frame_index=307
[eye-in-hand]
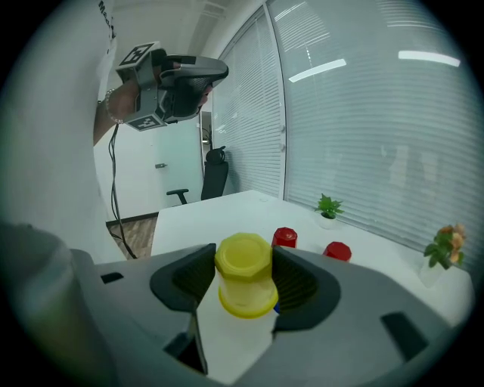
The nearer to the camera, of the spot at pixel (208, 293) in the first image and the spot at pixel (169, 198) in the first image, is the spot at pixel (208, 293) in the first image.
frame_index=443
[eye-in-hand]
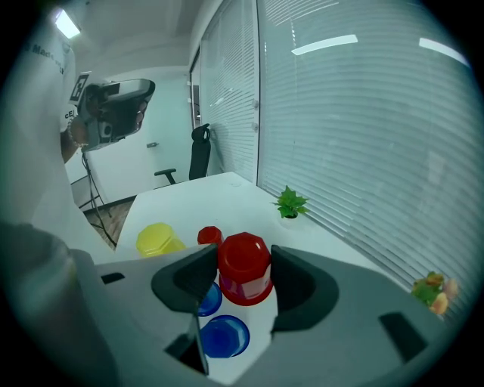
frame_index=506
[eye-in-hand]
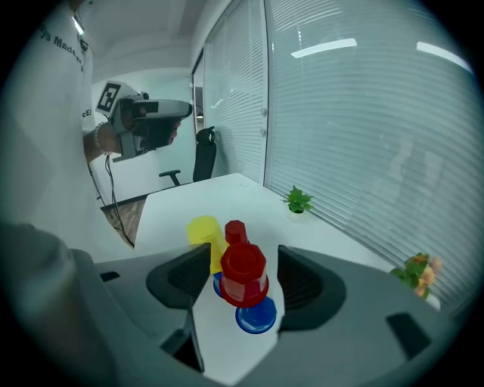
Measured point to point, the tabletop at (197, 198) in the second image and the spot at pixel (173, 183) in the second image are 99.1 cm apart.
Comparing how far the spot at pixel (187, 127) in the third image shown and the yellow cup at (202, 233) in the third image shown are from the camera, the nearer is the yellow cup at (202, 233) in the third image shown.
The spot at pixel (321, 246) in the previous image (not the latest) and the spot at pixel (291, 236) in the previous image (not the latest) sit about 8.7 cm from each other.
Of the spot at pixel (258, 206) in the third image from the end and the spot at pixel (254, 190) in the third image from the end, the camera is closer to the spot at pixel (258, 206) in the third image from the end.
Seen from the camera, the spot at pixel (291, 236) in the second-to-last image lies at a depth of 28.6 cm.
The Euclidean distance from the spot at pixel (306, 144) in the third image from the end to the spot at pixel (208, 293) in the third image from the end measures 60.1 cm.
